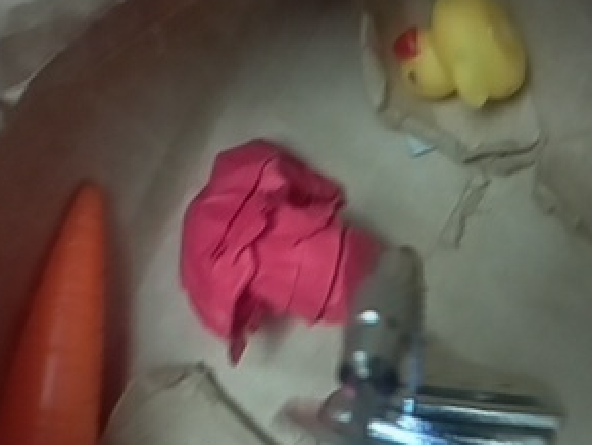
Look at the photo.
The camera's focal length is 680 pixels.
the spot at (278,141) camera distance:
20.8 cm
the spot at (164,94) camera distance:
20.4 cm
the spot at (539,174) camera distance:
19.7 cm
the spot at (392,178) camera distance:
20.5 cm
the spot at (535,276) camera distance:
19.7 cm
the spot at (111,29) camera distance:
13.9 cm
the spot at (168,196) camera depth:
20.7 cm
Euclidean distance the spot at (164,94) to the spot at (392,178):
7.2 cm
